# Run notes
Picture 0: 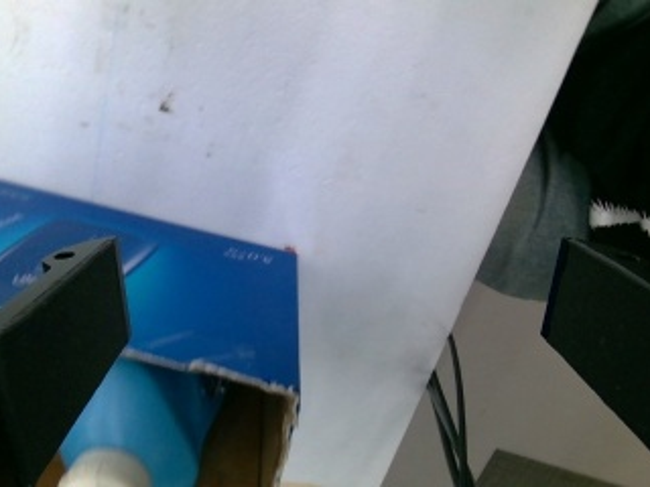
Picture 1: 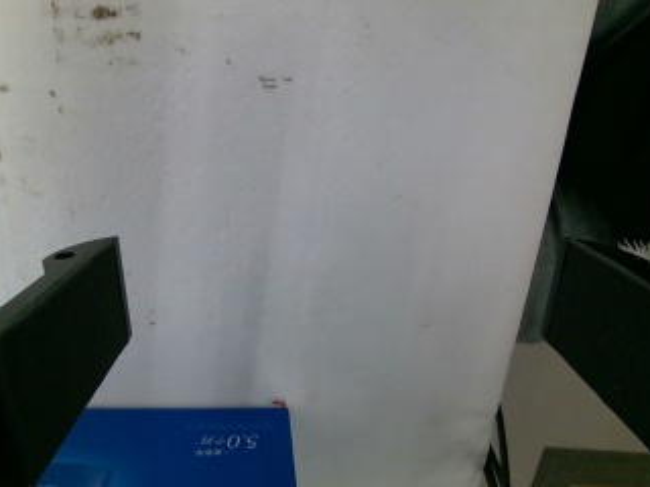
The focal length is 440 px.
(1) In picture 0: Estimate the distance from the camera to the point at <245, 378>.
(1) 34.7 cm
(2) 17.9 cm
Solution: 2
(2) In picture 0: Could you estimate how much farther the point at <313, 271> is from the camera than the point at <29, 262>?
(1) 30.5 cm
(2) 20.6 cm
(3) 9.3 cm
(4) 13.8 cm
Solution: 4
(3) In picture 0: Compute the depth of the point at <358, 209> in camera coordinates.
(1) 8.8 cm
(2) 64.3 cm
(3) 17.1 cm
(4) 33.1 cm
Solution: 4
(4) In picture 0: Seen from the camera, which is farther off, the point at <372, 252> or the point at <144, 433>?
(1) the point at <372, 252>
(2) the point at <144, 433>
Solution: 1
